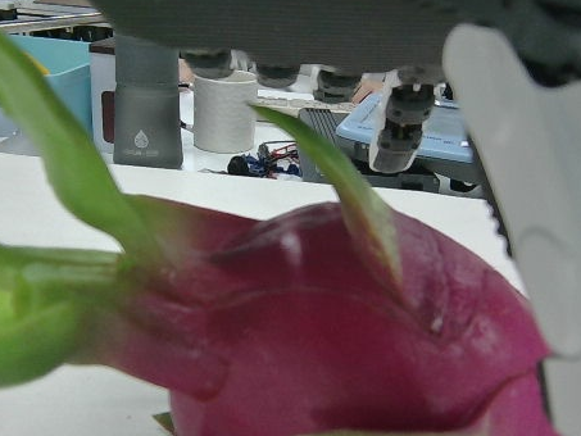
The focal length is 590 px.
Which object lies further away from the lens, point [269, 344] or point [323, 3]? Point [269, 344]
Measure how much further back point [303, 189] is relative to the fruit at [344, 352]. 32.6 cm
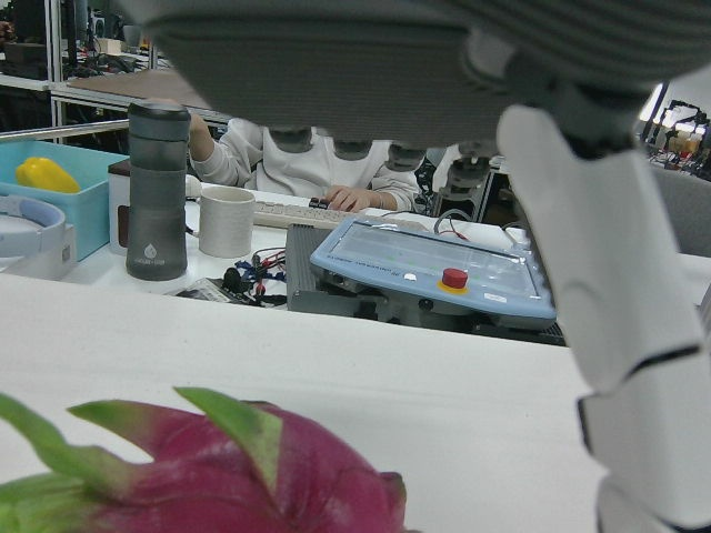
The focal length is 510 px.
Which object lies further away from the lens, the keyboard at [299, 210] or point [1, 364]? The keyboard at [299, 210]
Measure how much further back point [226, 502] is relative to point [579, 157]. 11.8 cm
